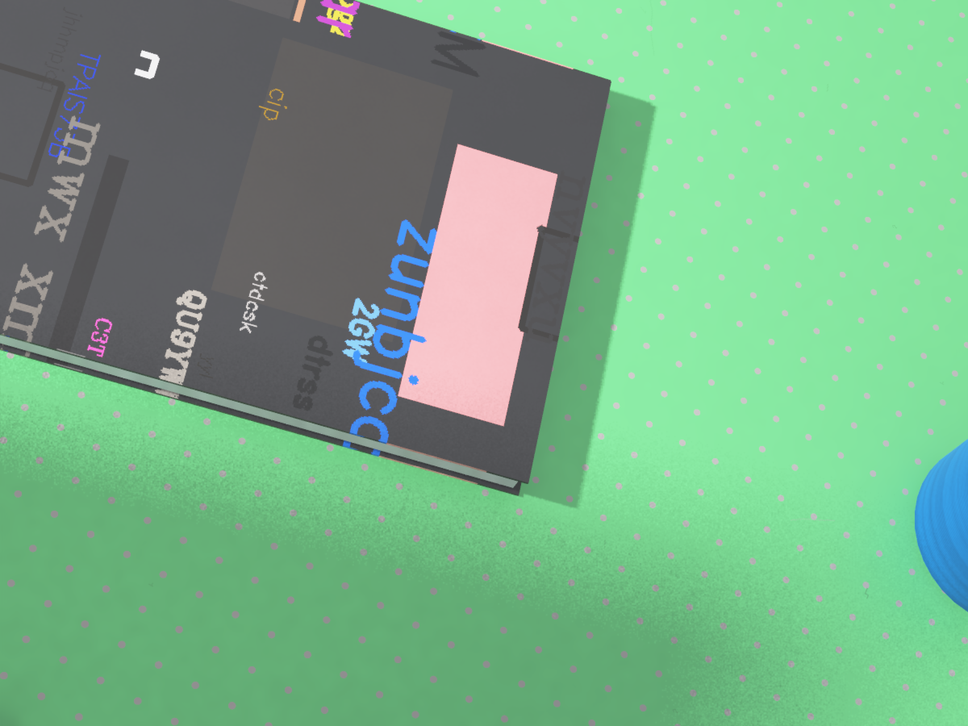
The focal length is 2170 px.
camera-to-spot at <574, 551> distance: 23.0 in
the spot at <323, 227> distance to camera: 23.2 in
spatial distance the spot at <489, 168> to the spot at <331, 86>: 2.0 in
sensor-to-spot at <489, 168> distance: 23.9 in
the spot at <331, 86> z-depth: 23.8 in
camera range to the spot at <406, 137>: 23.8 in
